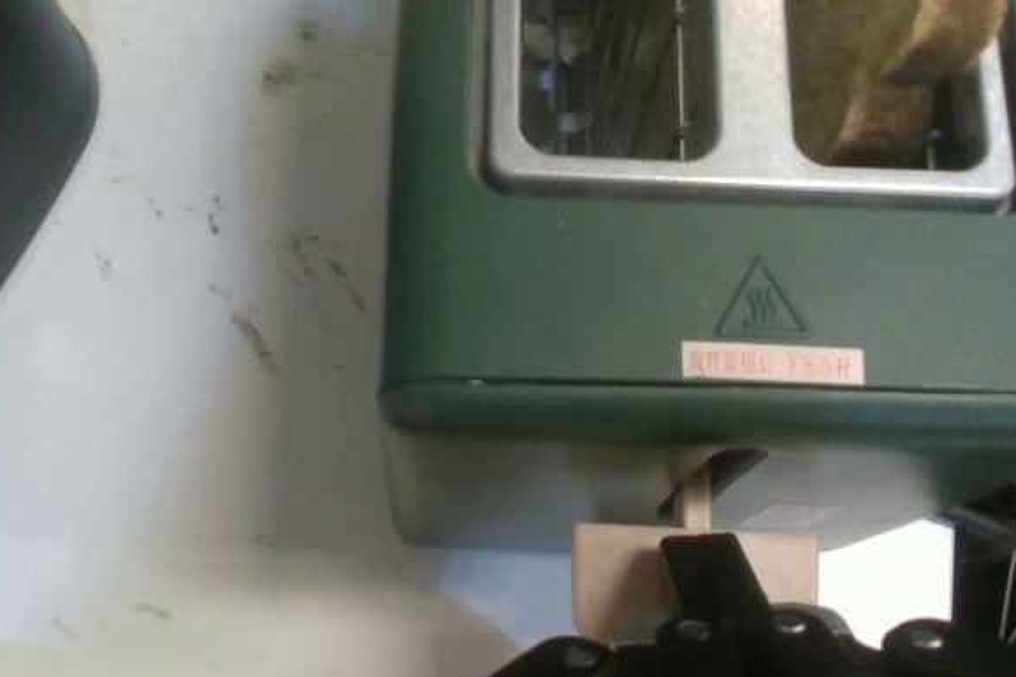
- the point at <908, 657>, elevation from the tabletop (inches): 7
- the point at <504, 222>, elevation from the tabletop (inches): 6
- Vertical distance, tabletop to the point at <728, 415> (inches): 6
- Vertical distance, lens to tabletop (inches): 13
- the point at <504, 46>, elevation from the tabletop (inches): 6
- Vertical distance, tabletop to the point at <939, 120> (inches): 6
